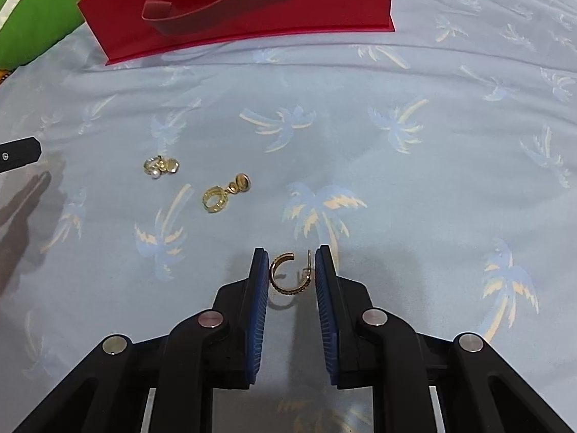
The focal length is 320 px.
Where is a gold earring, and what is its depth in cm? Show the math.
Pixel: (215, 198)
Edges: (204, 207), (247, 176)
Size in the image = √((247 - 204)² + (207 - 176)²) = 53 px
Physical size ≈ 3.0 cm
Distance from the camera = focal length × physical size / size in the image = 320 × 3.0 / 53 = 18.1 cm
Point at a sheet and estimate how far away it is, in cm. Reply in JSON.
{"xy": [496, 163], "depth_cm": 16.3}
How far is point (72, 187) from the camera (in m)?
0.20
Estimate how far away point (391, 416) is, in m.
0.04
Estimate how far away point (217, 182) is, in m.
0.18
